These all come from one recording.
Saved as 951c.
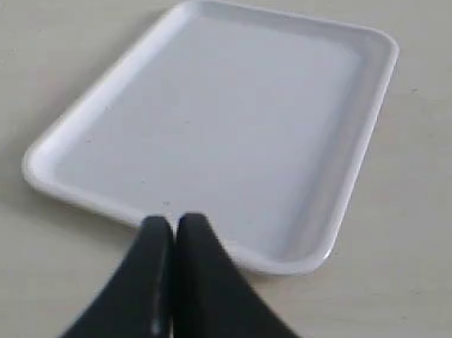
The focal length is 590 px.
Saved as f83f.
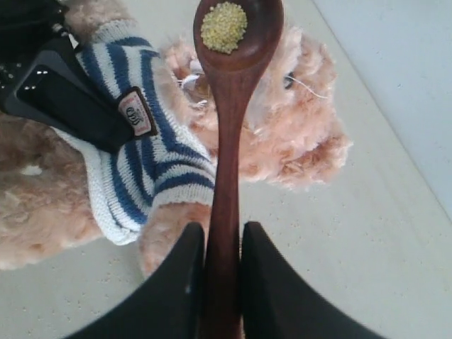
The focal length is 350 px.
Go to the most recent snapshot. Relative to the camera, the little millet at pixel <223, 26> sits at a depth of 13 cm.
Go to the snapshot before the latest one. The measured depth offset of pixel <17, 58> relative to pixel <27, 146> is 8 cm.
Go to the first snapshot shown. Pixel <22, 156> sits 39 cm from the camera.
